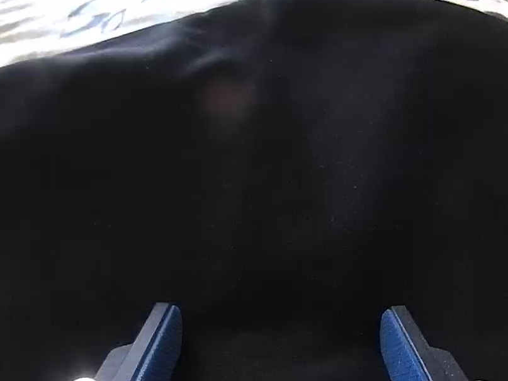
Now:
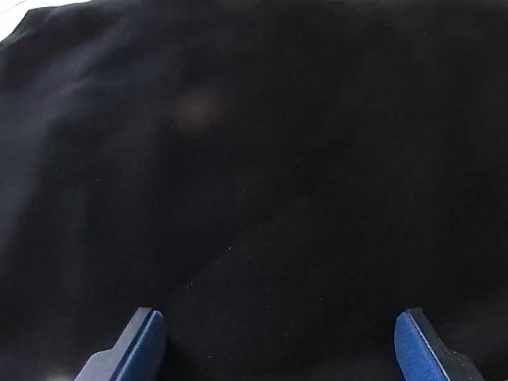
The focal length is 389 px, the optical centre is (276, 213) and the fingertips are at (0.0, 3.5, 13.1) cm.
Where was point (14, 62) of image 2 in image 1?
[282, 17]
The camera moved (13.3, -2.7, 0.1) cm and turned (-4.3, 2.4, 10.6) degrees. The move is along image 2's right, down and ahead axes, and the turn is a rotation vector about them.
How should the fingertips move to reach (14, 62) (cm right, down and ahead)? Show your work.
Same point in image 1: (282, 17)
Lens distortion: too large to triangulate
Depth by eye ~ 17.3 cm
Right of the camera ~ -15.0 cm
Down from the camera ~ -8.7 cm
From the fingertips = (right, down, depth) - fingertips = (-15.0, -8.7, 17.3) - (0.0, 3.5, 13.1) = (-15.0, -12.2, 4.2) cm
Between the fingers? no
